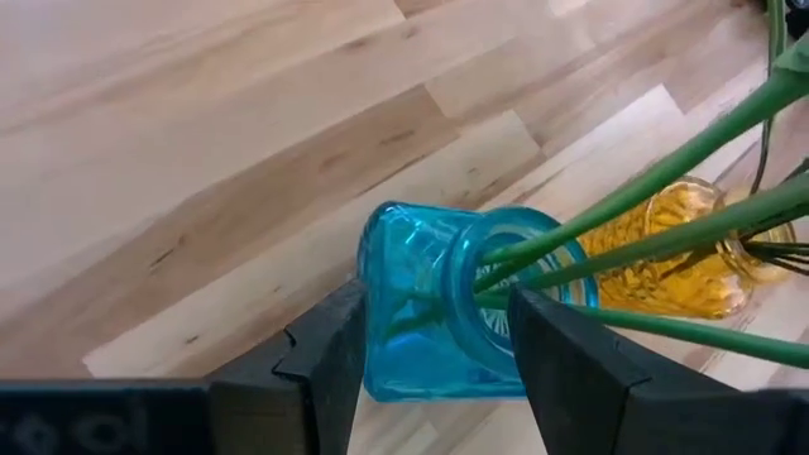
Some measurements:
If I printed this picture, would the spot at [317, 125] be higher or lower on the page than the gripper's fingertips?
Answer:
higher
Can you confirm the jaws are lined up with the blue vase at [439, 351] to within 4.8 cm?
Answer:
yes
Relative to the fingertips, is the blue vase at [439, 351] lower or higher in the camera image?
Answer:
lower
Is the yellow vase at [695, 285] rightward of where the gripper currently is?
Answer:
yes
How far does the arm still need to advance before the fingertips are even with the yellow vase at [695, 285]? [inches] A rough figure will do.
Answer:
3 in
